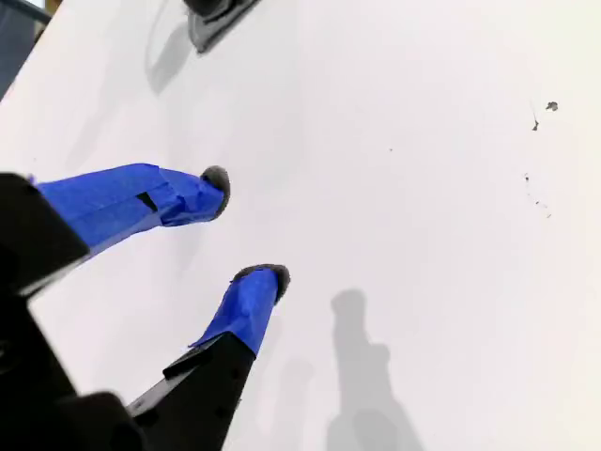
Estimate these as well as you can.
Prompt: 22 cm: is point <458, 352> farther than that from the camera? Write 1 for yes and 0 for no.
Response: 0

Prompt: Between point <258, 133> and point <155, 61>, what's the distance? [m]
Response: 0.197 m

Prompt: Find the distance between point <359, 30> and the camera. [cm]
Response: 23.4 cm

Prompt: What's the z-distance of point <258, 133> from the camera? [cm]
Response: 27.4 cm

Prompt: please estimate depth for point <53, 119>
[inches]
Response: 23.1 in

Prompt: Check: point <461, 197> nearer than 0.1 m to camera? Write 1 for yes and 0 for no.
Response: 0

